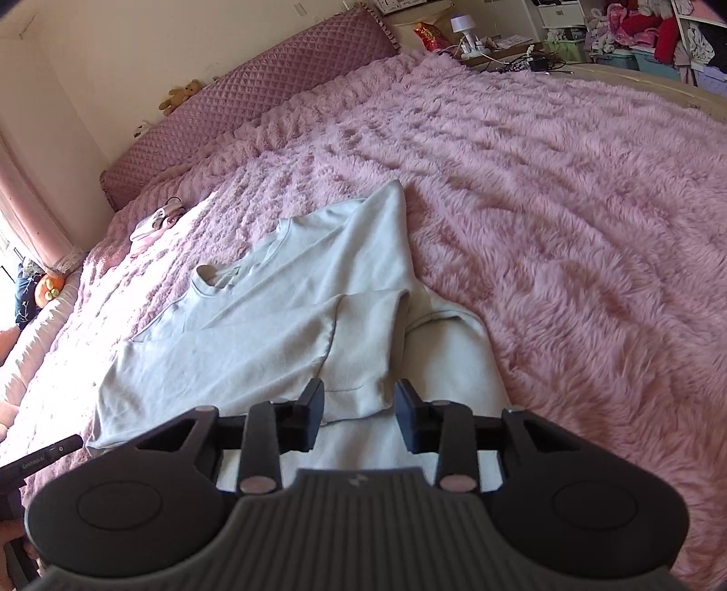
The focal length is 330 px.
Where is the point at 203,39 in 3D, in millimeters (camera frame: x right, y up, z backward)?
(-999, 1721, -1522)

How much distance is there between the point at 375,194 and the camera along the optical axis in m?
0.407

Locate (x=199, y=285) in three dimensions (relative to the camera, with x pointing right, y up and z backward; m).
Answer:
(-0.258, 0.033, -0.513)

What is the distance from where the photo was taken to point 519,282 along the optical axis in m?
0.226

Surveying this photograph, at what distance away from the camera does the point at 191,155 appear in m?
1.717

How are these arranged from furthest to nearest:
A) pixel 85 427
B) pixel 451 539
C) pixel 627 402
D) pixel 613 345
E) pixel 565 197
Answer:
pixel 85 427, pixel 565 197, pixel 613 345, pixel 627 402, pixel 451 539

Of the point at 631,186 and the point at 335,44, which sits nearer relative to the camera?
the point at 631,186

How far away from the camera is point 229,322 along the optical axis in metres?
0.389

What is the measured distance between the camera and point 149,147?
66.89 inches

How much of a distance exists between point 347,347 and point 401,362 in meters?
0.045

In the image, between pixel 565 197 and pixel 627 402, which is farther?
pixel 565 197

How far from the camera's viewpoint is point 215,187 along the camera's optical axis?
1.352 m

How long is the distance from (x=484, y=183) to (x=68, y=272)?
74.69 inches

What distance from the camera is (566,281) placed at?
20.1 centimetres

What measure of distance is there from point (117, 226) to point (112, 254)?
0.271m

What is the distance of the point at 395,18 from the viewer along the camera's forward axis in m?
1.459

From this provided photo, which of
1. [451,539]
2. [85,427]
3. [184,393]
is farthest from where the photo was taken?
[85,427]

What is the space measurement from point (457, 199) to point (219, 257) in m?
0.435

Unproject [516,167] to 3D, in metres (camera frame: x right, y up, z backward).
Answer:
(0.176, 0.153, -0.328)

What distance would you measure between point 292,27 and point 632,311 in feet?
7.678

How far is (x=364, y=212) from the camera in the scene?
1.301ft

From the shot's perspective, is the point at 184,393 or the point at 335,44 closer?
the point at 184,393

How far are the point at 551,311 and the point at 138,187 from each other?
7.631 feet
